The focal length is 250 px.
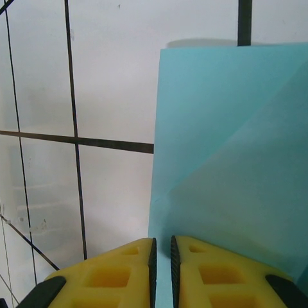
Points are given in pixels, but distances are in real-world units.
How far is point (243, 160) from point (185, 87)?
3.1 centimetres

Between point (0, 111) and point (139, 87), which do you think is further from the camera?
point (0, 111)

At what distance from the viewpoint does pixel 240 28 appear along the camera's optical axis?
69mm

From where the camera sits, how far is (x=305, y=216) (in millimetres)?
63

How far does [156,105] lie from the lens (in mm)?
96

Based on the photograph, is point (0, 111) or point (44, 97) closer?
point (44, 97)

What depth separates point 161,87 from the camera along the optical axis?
93 mm

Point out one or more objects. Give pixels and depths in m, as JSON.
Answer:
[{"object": "sheet", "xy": [243, 160], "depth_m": 0.073}]

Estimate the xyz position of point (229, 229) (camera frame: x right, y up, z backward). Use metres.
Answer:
(0.024, -0.024, -0.079)

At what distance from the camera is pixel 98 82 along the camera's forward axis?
4.78 inches

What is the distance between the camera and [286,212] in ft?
0.218

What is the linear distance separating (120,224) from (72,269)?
5.6cm

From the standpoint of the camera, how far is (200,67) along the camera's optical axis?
80 millimetres

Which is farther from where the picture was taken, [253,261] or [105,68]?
[105,68]

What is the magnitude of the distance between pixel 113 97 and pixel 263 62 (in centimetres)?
6.8

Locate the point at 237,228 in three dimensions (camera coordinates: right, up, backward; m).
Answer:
(0.026, -0.023, -0.077)

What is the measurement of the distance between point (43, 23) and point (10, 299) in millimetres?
340

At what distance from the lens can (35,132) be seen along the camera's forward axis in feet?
0.619
